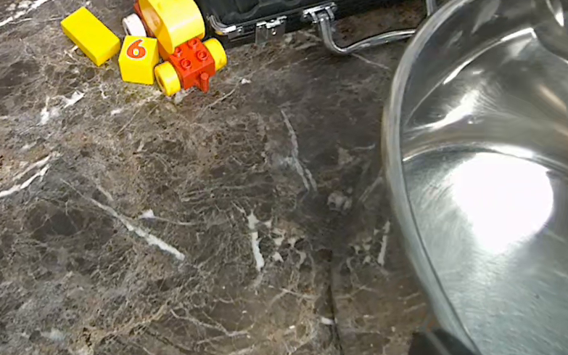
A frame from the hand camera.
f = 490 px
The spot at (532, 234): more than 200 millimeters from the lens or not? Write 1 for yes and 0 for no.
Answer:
1
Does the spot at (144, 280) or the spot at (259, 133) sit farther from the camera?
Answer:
The spot at (259, 133).
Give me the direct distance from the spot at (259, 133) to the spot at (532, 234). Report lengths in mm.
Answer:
Roughly 201 millimeters.
